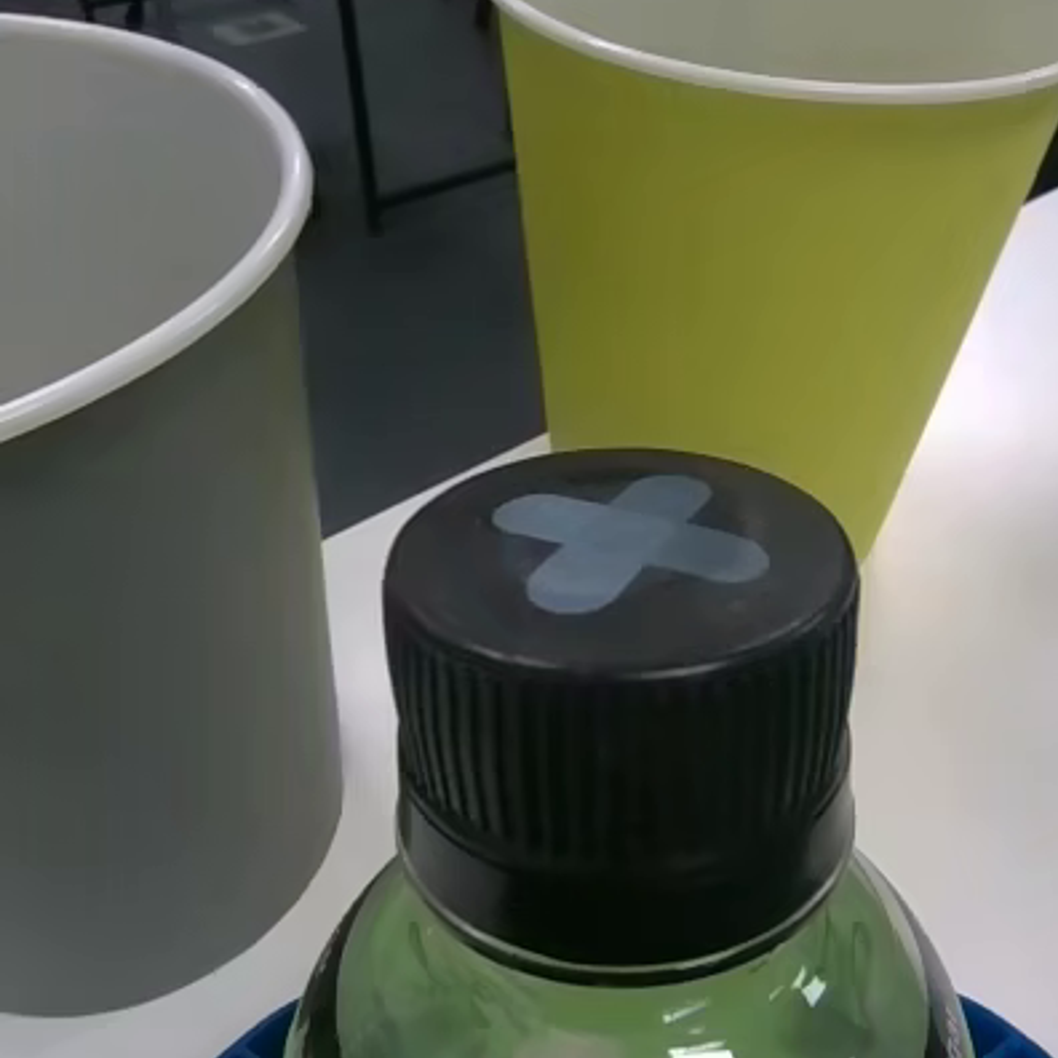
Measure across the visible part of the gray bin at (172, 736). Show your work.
Physical span ≈ 27.2 cm
Opposite edges: (170, 46), (170, 989)
Span in the image = 989 - 46 = 943 px
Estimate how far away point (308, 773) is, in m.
0.33
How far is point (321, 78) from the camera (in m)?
2.64
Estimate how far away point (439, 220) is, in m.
2.23
